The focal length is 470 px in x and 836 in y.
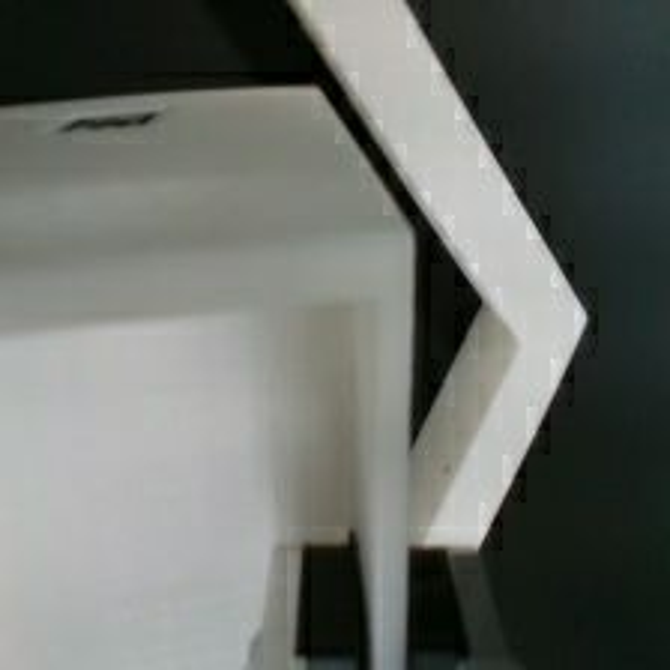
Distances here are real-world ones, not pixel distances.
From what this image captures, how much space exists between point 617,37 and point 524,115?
4.1 centimetres

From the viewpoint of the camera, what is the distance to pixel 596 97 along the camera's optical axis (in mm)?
190

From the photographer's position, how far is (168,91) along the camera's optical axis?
0.526 feet

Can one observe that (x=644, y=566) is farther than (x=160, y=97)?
Yes

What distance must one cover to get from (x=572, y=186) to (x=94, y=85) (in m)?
0.181

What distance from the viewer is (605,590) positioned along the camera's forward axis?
0.790ft

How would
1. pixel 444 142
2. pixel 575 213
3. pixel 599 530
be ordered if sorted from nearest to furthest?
pixel 444 142 < pixel 575 213 < pixel 599 530

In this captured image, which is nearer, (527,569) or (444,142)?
(444,142)

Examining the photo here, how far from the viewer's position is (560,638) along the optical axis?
24.1cm

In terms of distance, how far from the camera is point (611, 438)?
0.224 m

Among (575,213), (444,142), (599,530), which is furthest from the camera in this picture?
(599,530)

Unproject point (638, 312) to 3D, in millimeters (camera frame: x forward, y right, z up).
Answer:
(213, 134, 4)

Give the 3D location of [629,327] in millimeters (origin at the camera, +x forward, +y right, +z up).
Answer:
(214, 130, 1)

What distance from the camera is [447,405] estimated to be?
19.5 cm

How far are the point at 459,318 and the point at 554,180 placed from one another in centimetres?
4.9

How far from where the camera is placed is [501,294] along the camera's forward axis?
16.7cm

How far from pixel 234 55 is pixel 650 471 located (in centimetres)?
22.0

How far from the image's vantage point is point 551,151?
0.625 ft

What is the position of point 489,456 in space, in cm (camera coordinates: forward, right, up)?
(17.8, 5.6, -2.7)

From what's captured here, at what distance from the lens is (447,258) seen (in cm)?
19.1

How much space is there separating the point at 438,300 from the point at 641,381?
105 millimetres

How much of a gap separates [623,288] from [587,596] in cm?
9.1
